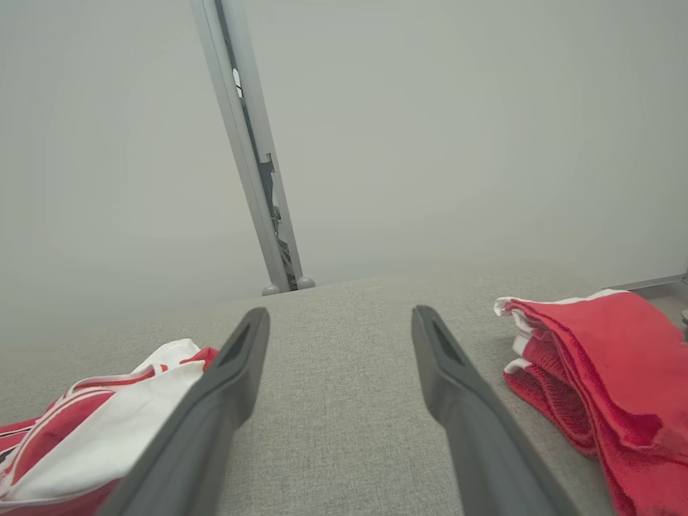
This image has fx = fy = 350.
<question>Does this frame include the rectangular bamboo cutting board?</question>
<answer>no</answer>
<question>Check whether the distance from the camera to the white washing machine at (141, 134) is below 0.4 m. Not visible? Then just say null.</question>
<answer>null</answer>
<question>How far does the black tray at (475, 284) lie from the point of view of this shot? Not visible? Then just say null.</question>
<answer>null</answer>
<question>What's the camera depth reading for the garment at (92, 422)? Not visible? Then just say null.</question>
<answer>roughly 0.16 m</answer>
